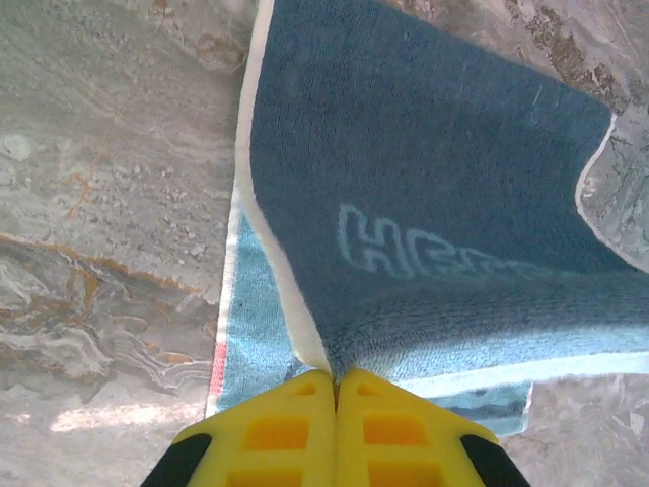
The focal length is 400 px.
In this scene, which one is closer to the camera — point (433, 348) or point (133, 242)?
point (433, 348)

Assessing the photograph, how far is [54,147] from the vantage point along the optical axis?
163mm

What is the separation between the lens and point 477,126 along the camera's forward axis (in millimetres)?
244

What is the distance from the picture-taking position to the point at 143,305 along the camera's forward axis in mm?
188

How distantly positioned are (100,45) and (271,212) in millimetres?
99

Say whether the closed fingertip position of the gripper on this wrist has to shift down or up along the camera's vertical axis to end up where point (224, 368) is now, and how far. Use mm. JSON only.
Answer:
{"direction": "down", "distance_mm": 31}

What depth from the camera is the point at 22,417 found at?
0.175 meters

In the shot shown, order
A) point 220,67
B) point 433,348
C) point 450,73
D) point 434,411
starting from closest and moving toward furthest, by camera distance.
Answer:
1. point 434,411
2. point 433,348
3. point 220,67
4. point 450,73

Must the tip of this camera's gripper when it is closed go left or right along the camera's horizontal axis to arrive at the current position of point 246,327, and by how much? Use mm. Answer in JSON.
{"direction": "left", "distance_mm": 45}

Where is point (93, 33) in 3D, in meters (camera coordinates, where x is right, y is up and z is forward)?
(-0.097, 0.087, 0.163)

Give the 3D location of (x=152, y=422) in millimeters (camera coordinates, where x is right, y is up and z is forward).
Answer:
(-89, -90, 198)

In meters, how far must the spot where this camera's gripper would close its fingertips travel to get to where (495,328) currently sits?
0.051

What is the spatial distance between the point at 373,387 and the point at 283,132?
5.78 inches

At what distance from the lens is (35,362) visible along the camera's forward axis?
17.3 cm

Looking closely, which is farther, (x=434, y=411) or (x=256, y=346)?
(x=256, y=346)

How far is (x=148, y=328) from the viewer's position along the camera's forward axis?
191 mm

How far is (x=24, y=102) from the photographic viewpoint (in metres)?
0.157

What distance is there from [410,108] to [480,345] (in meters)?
0.155

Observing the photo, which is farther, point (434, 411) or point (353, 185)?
point (353, 185)

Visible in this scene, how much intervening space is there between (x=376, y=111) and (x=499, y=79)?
3.66 inches

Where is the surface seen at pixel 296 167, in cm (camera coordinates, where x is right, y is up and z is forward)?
(-1.6, 3.8, 19.9)

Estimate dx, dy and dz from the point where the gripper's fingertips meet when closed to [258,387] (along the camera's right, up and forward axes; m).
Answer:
(-0.041, -0.044, 0.126)

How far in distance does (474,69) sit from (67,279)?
9.63 inches

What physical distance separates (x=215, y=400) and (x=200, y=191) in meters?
0.110

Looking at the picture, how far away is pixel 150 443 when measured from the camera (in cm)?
20.0

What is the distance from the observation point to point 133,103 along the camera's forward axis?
17.3 centimetres

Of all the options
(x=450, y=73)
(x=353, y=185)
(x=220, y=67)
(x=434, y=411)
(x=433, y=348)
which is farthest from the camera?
(x=450, y=73)
